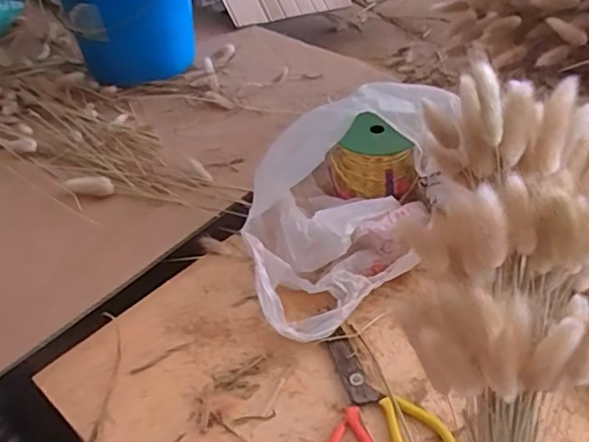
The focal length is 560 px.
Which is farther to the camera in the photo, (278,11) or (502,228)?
(278,11)

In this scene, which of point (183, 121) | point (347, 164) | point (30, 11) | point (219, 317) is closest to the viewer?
point (219, 317)

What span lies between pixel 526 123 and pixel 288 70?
58.0 centimetres

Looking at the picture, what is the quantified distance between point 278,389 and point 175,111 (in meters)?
0.458

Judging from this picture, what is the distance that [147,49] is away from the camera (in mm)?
798

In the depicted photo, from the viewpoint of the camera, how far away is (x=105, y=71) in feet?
2.705

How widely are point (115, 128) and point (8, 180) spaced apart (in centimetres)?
14.2

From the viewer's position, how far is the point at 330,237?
1.784 ft

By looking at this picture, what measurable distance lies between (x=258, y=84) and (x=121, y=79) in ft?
0.669

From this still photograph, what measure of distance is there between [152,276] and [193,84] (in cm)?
35.2

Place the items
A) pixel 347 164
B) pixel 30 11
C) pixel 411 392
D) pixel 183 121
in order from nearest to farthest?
pixel 411 392, pixel 347 164, pixel 183 121, pixel 30 11

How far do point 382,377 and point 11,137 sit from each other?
563 mm

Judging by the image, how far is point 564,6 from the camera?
2.040 feet

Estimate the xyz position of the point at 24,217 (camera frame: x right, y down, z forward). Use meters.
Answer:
(-0.301, -0.004, 0.643)

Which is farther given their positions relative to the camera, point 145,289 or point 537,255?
point 145,289

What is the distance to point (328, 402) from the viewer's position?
0.486 meters

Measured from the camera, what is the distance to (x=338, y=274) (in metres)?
0.552

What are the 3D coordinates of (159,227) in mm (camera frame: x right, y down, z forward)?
(-146, 7, 620)

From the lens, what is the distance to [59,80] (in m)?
0.817

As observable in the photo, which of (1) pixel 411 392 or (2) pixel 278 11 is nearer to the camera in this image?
(1) pixel 411 392

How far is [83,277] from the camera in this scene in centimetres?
58.6

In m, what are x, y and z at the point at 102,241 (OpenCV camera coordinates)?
(-0.207, 0.022, 0.618)

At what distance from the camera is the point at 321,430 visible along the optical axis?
18.43 inches
